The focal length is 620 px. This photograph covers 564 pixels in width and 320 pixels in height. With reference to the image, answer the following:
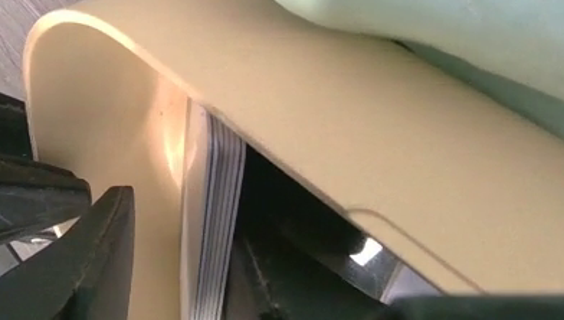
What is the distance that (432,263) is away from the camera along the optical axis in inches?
3.08

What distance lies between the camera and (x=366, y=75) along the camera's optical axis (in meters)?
0.10

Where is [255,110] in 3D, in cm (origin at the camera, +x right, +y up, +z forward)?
(-0.4, 0.7, 9.1)

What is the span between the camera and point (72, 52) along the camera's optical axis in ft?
0.42

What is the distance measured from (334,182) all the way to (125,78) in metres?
0.08

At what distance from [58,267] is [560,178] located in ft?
0.24

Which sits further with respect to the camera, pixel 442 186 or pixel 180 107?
pixel 180 107

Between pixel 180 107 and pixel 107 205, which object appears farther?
pixel 180 107

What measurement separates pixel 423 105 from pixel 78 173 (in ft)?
0.31

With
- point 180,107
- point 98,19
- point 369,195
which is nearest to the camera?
point 369,195

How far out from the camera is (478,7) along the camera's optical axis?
0.09 metres

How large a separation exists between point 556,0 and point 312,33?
39mm

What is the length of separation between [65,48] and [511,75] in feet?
0.28

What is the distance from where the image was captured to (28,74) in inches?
5.02

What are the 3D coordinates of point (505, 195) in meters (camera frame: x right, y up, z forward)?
(0.029, -0.005, 0.088)

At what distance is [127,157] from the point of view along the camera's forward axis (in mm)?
166

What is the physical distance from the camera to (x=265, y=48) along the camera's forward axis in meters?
0.10

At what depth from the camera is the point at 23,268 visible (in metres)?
0.09

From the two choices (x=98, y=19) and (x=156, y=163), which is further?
(x=156, y=163)

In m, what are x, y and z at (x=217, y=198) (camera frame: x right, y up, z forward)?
(-0.012, -0.007, 0.116)

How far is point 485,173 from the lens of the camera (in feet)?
0.30

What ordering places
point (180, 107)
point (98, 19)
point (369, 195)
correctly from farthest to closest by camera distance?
point (180, 107) → point (98, 19) → point (369, 195)

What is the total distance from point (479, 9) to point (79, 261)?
68mm
